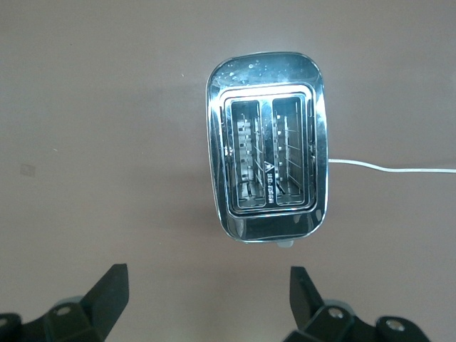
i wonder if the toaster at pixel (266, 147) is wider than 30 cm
No
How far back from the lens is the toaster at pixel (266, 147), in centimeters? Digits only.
36.6
